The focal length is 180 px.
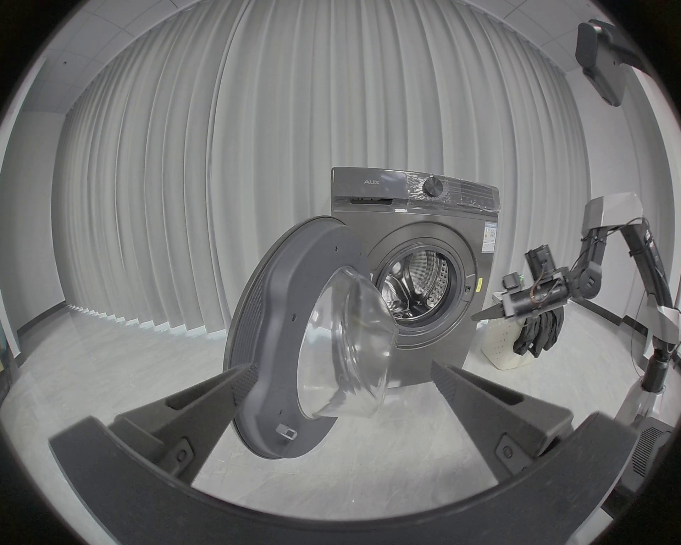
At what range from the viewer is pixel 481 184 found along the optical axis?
19.59 inches

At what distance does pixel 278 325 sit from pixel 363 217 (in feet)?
1.346

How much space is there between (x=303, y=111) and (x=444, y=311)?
1.165 m

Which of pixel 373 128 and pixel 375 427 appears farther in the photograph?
pixel 373 128

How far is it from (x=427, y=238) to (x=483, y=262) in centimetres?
26.0

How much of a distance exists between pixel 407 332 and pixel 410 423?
0.359 m

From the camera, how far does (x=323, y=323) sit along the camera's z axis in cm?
24.1

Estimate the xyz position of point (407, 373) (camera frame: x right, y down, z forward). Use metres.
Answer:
(0.281, 0.424, 0.690)

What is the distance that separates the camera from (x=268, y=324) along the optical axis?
0.183 meters

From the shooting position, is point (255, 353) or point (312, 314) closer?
point (255, 353)

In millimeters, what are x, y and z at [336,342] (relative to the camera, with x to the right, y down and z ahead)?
(-5, 94, 237)

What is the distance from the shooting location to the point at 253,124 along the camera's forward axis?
72.0 cm

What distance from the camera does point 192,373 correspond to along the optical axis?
2.378ft

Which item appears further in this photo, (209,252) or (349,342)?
(209,252)

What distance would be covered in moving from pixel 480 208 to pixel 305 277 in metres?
0.620

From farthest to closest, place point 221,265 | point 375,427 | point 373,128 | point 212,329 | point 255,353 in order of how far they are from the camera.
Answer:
point 212,329 → point 221,265 → point 373,128 → point 375,427 → point 255,353

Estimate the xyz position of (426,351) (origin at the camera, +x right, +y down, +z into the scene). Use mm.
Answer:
(341, 312, 660)

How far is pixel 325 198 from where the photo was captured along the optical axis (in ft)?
3.055

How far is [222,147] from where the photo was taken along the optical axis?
2.484ft

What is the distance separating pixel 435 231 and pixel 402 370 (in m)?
0.555

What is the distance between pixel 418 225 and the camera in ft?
1.724

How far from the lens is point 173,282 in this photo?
941 mm

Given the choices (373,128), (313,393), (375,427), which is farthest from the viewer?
(373,128)
